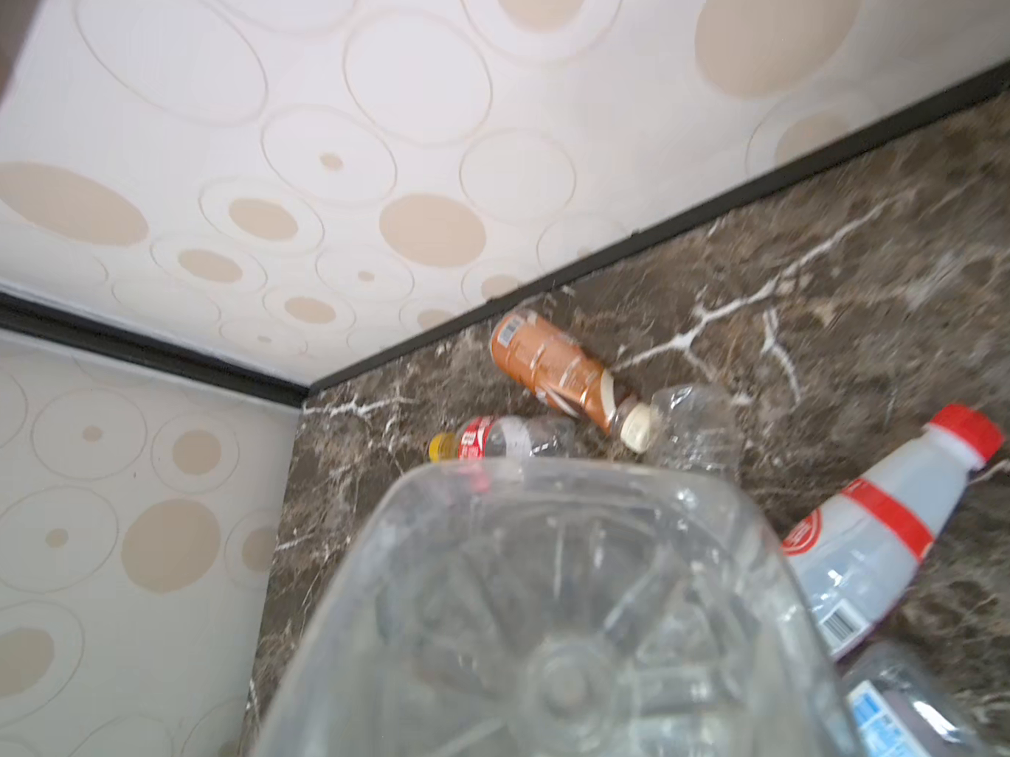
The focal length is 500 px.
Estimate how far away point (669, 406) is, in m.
0.341
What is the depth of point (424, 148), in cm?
41.3
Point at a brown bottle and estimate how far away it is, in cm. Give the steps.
Pixel: (537, 354)
Endpoints: (555, 407), (595, 358)
Span in the image = √((595 - 555)² + (407 - 358)²) = 63 px
Physical span ≈ 5.0 cm
Depth = focal length · physical span / span in the image = 500 · 5.0 / 63 = 39.7 cm
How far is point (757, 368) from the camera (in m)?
0.362
